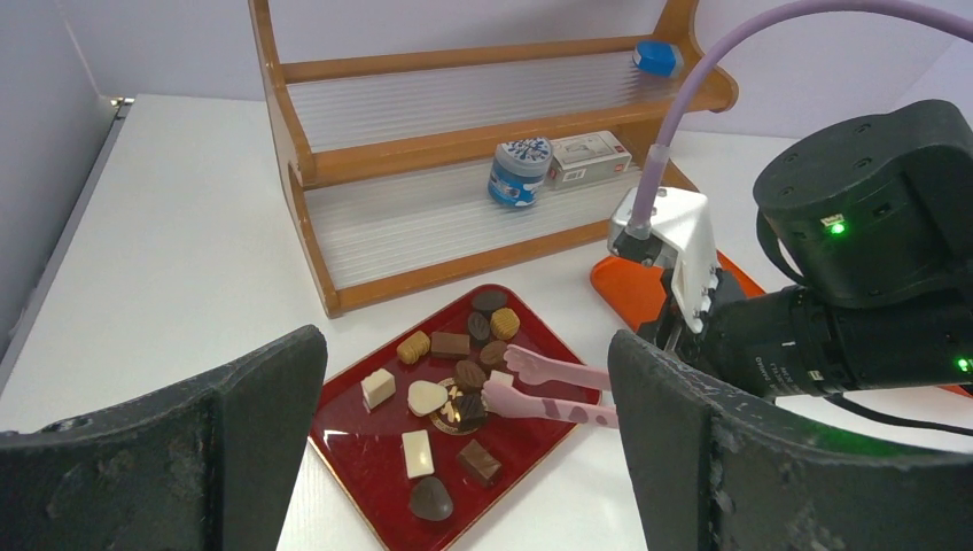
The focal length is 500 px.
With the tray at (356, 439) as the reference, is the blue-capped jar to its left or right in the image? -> Right
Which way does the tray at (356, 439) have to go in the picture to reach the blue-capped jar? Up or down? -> Up
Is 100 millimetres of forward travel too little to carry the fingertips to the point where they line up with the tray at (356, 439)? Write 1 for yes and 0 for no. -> 0
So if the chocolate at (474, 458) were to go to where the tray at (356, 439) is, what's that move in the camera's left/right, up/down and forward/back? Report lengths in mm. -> Left: 99 millimetres, then up: 15 millimetres, then forward: 4 millimetres
